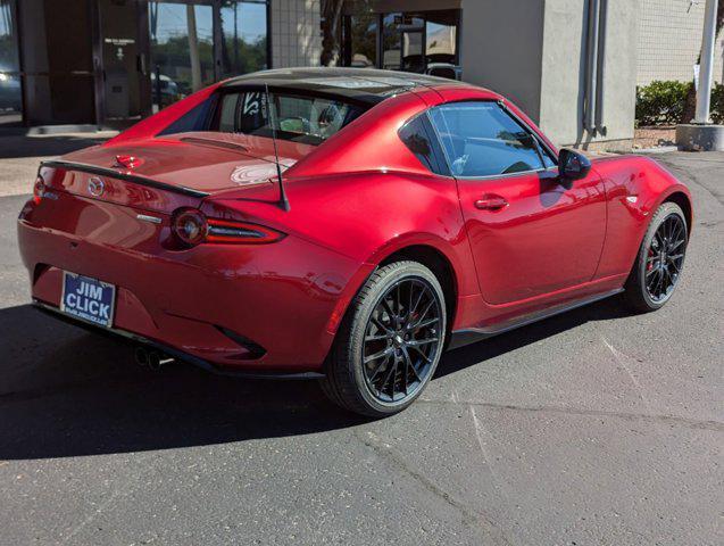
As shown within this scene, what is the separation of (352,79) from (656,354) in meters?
2.34

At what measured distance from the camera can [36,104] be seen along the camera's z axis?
651 inches

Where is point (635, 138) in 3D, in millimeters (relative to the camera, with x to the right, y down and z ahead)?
(5612, -2759, 18422)

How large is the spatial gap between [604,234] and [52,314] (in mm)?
3064

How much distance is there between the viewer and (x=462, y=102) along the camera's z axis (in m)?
4.67

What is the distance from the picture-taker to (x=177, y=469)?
3.55 metres

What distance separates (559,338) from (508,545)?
250cm

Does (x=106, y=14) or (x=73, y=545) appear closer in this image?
(x=73, y=545)

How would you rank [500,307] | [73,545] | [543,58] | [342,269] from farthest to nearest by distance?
[543,58]
[500,307]
[342,269]
[73,545]

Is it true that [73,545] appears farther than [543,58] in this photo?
No

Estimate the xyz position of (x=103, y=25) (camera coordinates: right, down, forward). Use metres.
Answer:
(-4.92, -4.71, 17.14)

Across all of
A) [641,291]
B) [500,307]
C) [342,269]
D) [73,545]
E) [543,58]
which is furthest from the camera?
[543,58]

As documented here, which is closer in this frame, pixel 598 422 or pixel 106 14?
pixel 598 422

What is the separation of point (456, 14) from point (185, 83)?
43.4 ft

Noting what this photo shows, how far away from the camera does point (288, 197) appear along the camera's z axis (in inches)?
146

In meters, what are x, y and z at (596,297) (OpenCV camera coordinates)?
(1.41, 0.15, 5.41)

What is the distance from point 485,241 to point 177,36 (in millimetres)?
13884

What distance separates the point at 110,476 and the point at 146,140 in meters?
1.88

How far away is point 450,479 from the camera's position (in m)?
3.56

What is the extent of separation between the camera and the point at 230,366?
370 cm

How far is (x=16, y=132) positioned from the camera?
1592 cm

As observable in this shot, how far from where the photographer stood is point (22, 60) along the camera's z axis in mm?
16312

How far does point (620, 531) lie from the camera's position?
3211 millimetres
